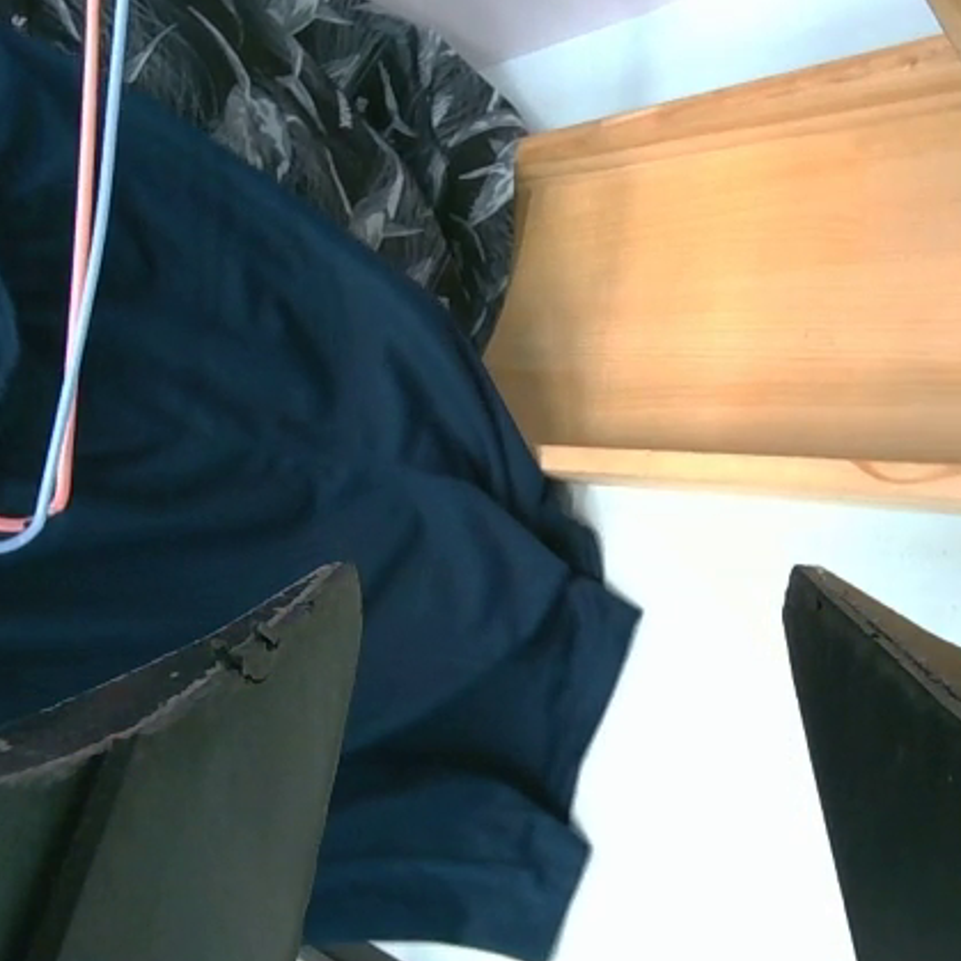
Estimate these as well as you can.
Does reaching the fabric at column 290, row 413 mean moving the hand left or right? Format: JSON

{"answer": "left"}

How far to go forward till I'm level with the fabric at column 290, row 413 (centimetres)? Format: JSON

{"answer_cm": 26.3}

